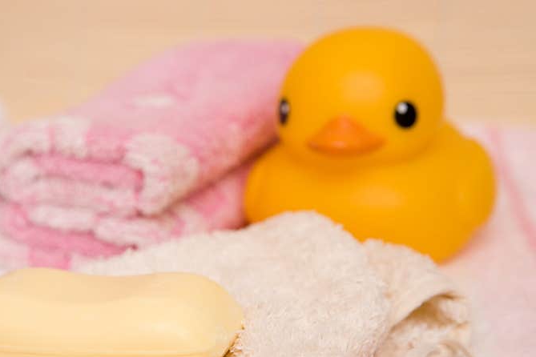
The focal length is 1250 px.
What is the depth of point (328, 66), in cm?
45.5
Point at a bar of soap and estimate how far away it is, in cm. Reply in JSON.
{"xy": [91, 323], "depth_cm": 37.1}
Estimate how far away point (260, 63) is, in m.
0.553
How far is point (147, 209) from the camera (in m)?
0.460
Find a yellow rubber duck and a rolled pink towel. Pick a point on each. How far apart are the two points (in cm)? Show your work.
Yellow rubber duck: pixel (374, 146), depth ~ 44.8 cm
Rolled pink towel: pixel (129, 158), depth ~ 46.0 cm
Gap across the image ~ 8.8 cm
Depth gap = 46.0 - 44.8 = 1.2 cm
Straight-line distance = sqrt(gap across the image**2 + depth gap**2) = sqrt(8.8**2 + 1.2**2) = 8.9 cm
